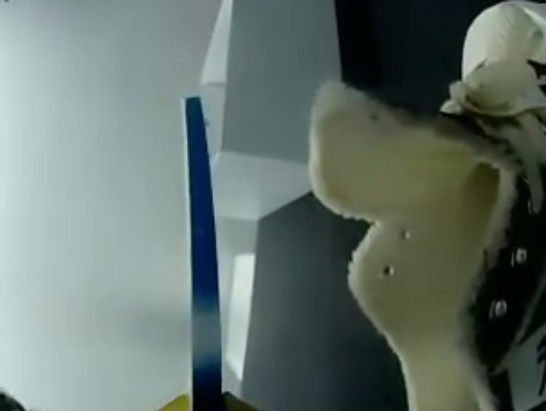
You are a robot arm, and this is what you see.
From where this photo was taken, how far away is point <35, 125>? Measure in feet. Roughly is fine. about 5 feet
What's the depth to point <17, 397>? Measure in feet. Roughly is fine. about 4 feet
How much distance separates the camera from point <96, 197>? Measure in feet. Roughly is fine. about 5 feet
what depth is point <427, 74> at
Measure in feet. Roughly is fine. about 1 foot
depth from camera for point <74, 210>
Measure in feet. Roughly is fine. about 5 feet
